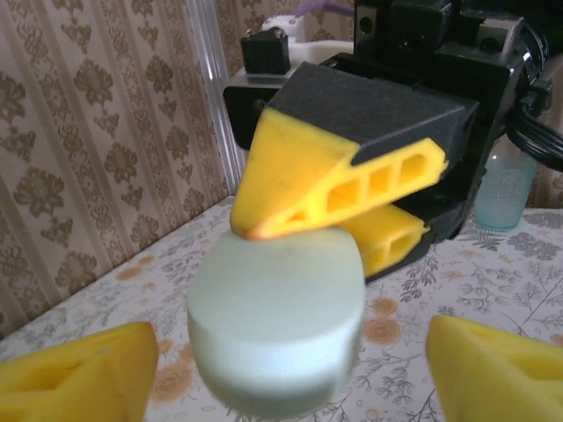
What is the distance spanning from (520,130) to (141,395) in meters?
0.155

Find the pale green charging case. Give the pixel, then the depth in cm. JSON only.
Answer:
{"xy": [276, 326], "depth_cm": 6.6}

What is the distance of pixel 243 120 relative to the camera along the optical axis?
0.187 meters

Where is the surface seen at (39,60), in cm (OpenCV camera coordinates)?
(-34.7, -21.4, 47.9)

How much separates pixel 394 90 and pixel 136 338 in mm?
94

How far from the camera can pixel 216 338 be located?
0.219ft

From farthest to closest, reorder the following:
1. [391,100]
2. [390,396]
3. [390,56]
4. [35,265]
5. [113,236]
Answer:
[113,236]
[35,265]
[390,396]
[390,56]
[391,100]

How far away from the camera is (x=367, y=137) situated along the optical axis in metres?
0.084

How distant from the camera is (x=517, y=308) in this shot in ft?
1.171

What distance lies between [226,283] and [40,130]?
54.3 centimetres

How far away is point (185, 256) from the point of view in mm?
584

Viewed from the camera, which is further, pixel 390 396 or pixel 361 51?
pixel 390 396

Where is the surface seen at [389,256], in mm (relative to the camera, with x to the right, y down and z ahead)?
(39, 16, 126)

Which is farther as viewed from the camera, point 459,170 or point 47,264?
point 47,264

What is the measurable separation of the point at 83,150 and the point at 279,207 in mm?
561

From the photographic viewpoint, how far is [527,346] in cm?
7.0

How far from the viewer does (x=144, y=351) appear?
0.084 m

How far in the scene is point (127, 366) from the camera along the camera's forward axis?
0.076 meters
